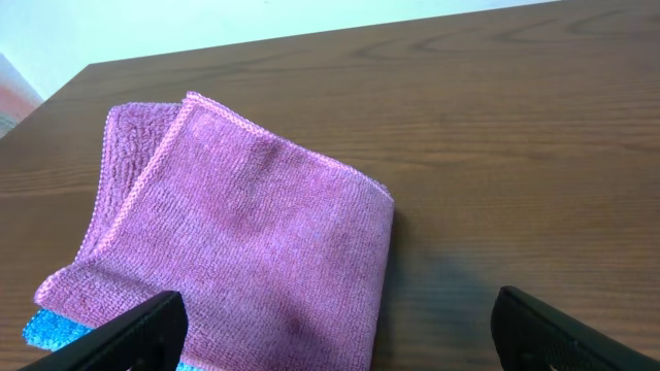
[request] distance the spot at (x=266, y=284) and the pink cloth located at (x=248, y=227)
In metres, please.
[reply] roughly 0.031 meters
[request] Less than 0.2 meters from the camera: is that where the spot at (x=435, y=78) is? Reply YES or NO.
[reply] NO
[request] how much deeper in the frame is the spot at (x=32, y=351) than the pink cloth located at (x=248, y=227)
In metres, please.
[reply] roughly 0.072 meters
